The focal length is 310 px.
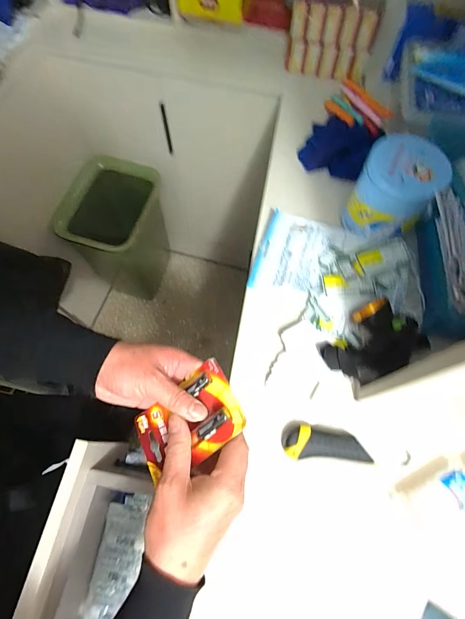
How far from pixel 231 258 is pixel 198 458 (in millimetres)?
1165

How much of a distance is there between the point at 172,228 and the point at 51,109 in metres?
0.553

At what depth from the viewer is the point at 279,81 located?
2.325 feet

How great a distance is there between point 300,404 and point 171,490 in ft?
0.647

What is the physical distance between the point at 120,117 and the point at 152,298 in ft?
2.293

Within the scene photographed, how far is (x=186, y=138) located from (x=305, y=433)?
83.8 centimetres

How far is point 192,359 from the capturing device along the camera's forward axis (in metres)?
0.335

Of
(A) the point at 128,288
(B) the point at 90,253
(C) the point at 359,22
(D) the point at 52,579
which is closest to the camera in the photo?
(D) the point at 52,579

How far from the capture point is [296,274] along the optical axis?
482mm

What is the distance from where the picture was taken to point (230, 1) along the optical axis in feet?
2.258

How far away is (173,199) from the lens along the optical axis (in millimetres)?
1128

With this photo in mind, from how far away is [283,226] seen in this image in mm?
515

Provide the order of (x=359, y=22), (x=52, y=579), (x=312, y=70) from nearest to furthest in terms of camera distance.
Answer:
(x=52, y=579) → (x=359, y=22) → (x=312, y=70)

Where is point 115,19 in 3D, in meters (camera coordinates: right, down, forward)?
(-0.274, -0.682, 0.738)

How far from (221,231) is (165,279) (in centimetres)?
34.9

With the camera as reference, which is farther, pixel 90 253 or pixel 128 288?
pixel 128 288

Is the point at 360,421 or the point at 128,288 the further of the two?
the point at 128,288

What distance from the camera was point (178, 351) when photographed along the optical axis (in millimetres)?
330

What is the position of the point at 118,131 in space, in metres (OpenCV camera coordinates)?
(-0.318, -0.497, 0.879)

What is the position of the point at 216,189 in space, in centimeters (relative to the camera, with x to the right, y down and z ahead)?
(-5.5, -40.5, 106.1)

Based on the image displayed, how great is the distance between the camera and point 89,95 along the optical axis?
78.4 cm

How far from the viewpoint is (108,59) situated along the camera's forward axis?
2.361ft

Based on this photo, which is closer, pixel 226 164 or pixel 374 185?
pixel 374 185
